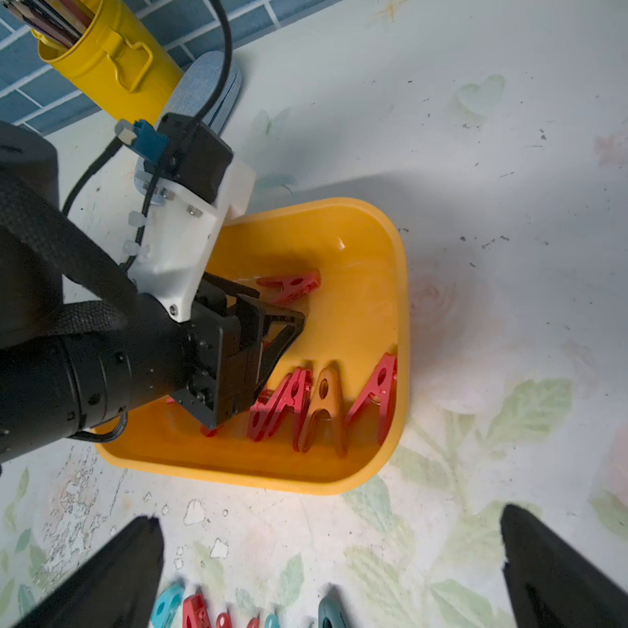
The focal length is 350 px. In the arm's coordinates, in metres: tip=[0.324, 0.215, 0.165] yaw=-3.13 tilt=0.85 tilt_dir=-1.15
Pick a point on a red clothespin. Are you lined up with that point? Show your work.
Red clothespin: at (377, 393)
Going straight down, the gripper lands at: (419, 476)
Error right in the image ≈ -0.022 m
Error up in the image ≈ 0.050 m
Image right, in the arm's axes = (cos(yaw), sin(yaw)) = (cos(-3.13), sin(-3.13)) = (-1.000, -0.012)
Image up, in the arm's axes = (-sin(yaw), cos(yaw)) = (0.012, -1.000)
Move = error right · image right + error up · image up = -0.022 · (-1.000, -0.012) + 0.050 · (0.012, -1.000) = (0.023, -0.050) m
Goal = tip + move = (0.324, 0.215) + (0.023, -0.050) = (0.347, 0.165) m
Distance to move = √(0.023² + (-0.050)²) = 0.055 m
Lined up (within 0.02 m)? 0.055 ≥ 0.02, so no
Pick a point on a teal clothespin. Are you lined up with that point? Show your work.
Teal clothespin: at (168, 603)
Going straight down, the gripper lands at: (419, 476)
Error right in the image ≈ -0.194 m
Error up in the image ≈ -0.092 m
Image right, in the arm's axes = (cos(yaw), sin(yaw)) = (cos(-3.13), sin(-3.13)) = (-1.000, -0.012)
Image up, in the arm's axes = (-sin(yaw), cos(yaw)) = (0.012, -1.000)
Move = error right · image right + error up · image up = -0.194 · (-1.000, -0.012) + (-0.092) · (0.012, -1.000) = (0.193, 0.094) m
Goal = tip + move = (0.324, 0.215) + (0.193, 0.094) = (0.517, 0.309) m
Distance to move = √(0.193² + 0.094²) = 0.215 m
Lined up (within 0.02 m)? 0.215 ≥ 0.02, so no
